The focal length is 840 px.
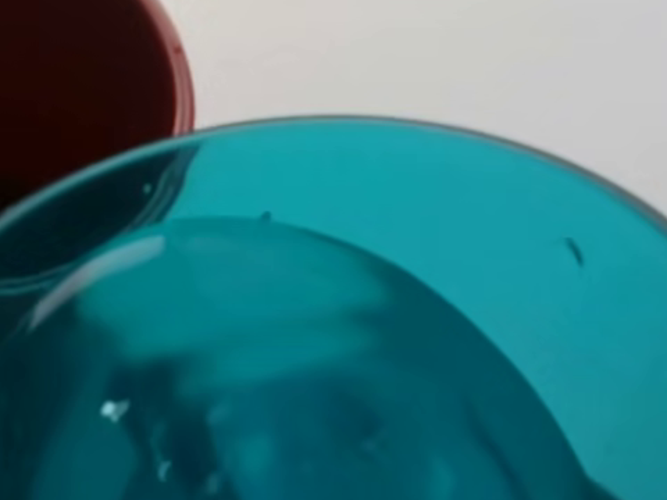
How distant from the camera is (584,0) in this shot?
13.54 inches

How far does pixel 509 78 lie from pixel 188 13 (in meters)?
0.118

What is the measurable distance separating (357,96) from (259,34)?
0.128 feet

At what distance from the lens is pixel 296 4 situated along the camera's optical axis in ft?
0.972

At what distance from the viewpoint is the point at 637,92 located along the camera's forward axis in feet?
1.099

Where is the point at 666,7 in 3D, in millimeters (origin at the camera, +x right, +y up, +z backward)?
(136, 99, -358)

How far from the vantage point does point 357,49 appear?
298 mm

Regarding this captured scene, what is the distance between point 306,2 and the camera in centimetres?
29.8

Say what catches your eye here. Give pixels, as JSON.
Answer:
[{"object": "teal cup", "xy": [389, 367]}]

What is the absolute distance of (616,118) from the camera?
0.326 m

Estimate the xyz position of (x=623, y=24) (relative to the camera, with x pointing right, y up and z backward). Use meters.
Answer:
(0.115, 0.089, -0.347)

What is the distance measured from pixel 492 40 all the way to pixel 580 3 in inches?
1.90

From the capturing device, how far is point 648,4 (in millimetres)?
356

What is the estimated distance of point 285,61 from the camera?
0.938 feet

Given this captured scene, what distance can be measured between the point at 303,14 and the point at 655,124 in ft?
0.465
